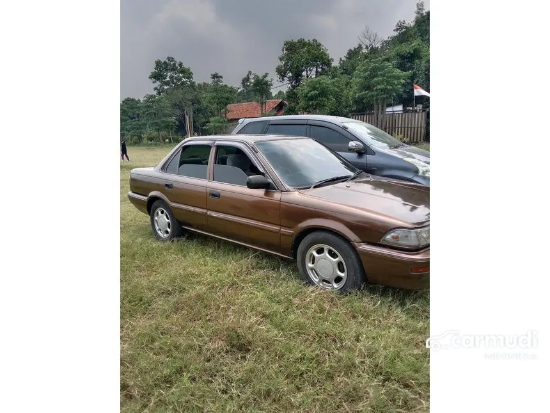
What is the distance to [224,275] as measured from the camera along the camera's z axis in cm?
338

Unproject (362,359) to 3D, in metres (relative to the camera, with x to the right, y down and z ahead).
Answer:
(0.55, 0.96, 2.22)

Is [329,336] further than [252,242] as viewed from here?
No

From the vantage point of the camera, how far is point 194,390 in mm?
2074

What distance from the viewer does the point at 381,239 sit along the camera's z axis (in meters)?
2.67

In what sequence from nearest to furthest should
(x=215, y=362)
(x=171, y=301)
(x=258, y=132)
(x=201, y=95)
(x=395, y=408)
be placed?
(x=395, y=408) < (x=215, y=362) < (x=171, y=301) < (x=258, y=132) < (x=201, y=95)

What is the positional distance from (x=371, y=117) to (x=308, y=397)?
1337 cm

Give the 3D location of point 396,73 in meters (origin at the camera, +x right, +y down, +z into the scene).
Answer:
(5.14, -5.65, 15.04)

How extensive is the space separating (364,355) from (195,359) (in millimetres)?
1098

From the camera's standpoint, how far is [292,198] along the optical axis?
10.4 ft

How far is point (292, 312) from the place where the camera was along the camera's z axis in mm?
2770

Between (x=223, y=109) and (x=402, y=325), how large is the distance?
9.25 m

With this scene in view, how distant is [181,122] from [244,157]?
11.0 meters

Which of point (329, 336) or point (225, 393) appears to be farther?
point (329, 336)

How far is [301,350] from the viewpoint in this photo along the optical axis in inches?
91.8

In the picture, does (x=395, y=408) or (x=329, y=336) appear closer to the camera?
(x=395, y=408)

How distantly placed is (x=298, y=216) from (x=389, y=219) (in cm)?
78

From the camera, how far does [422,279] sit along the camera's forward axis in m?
2.60

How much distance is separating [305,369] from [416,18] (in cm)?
1765

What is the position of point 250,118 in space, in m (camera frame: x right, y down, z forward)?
(-0.47, -1.70, 6.81)

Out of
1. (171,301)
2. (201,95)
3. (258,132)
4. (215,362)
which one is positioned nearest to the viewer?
(215,362)

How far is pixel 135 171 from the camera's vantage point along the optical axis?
494 cm

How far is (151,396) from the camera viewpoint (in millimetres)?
2076
